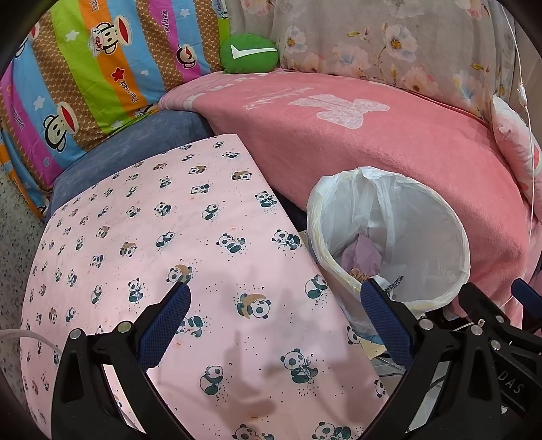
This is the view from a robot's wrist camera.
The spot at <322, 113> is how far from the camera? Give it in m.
Approximately 0.42 m.
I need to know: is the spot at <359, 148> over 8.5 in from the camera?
yep
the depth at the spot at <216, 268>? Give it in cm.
It's about 23 cm away.
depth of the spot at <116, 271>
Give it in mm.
Somewhere near 233 mm.
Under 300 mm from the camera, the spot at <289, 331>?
yep
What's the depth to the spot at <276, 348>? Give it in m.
Approximately 0.17 m.
